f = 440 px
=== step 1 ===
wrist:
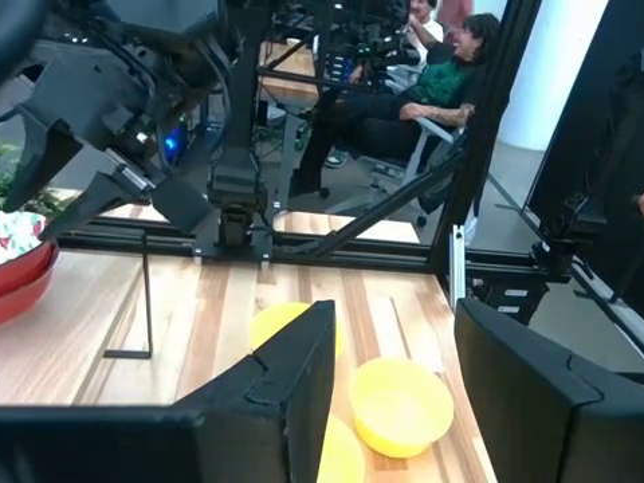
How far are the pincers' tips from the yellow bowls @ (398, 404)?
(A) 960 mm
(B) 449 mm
B
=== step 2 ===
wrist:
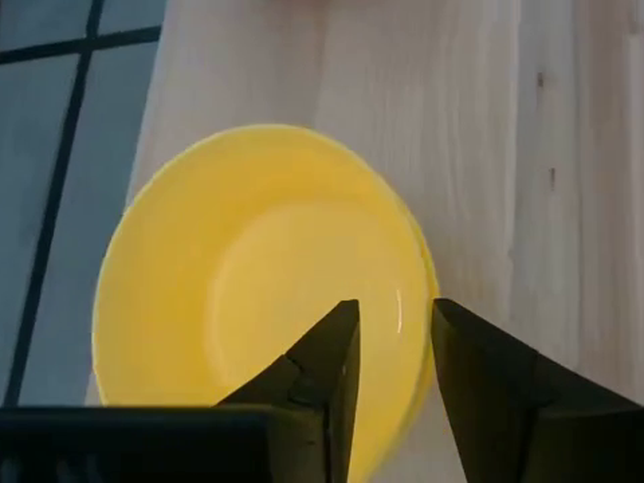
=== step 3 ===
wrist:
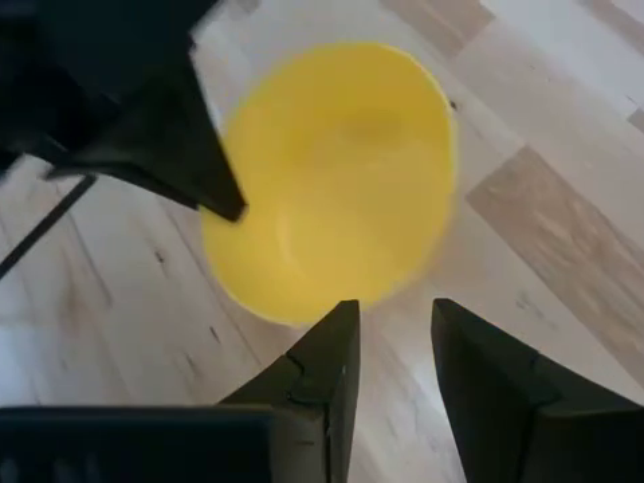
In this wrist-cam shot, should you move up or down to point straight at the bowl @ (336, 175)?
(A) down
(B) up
B
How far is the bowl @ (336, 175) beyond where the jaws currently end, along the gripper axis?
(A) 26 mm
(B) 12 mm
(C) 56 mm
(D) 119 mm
D
